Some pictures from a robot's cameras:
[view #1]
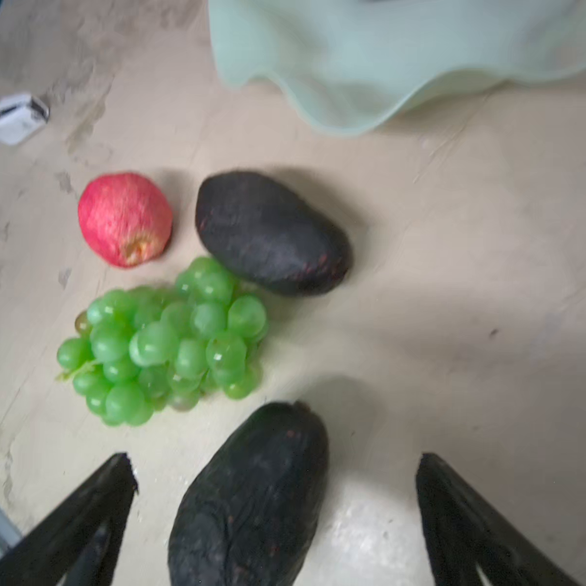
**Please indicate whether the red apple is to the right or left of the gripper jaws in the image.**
left

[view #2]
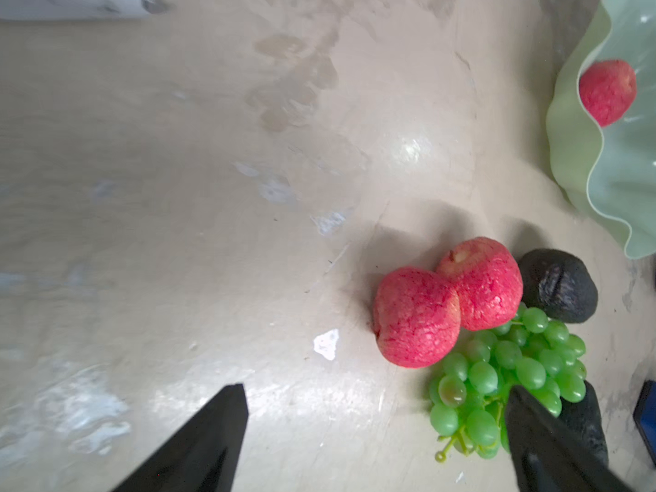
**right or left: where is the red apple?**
right

